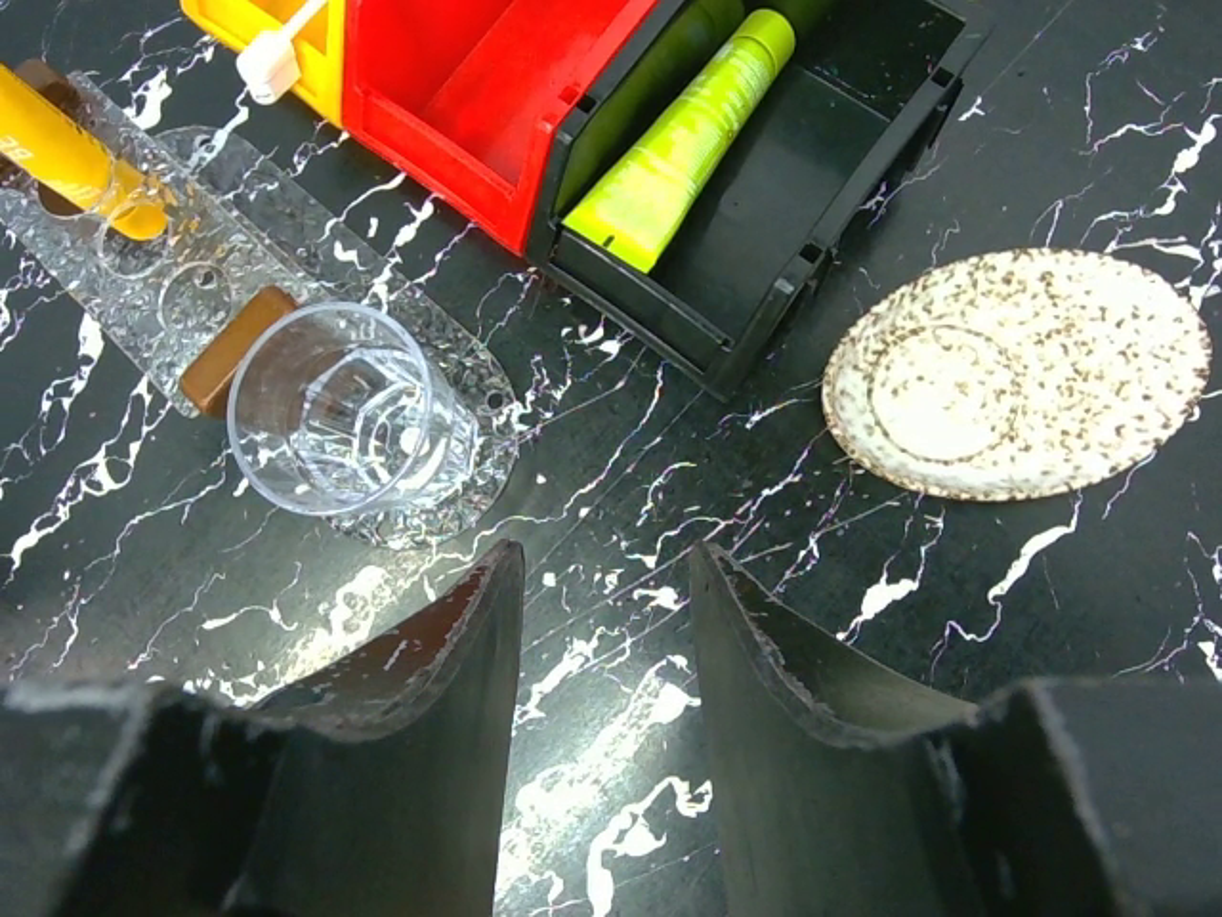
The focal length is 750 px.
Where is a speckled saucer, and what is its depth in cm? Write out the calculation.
Position in the image: (1024, 373)
Opposite edges: (1004, 253), (1029, 497)
Size in the image = sqrt((1029 - 1004)^2 + (497 - 253)^2) = 245 px
Actual size: about 11.5 cm
Distance from the camera = focal length * actual size / size in the image = 750 * 11.5 / 245 = 35.2 cm
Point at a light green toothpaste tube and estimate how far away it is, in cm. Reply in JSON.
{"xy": [634, 211], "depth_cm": 33.5}
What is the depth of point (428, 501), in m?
0.360
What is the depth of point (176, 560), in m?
0.383
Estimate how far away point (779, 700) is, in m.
0.074
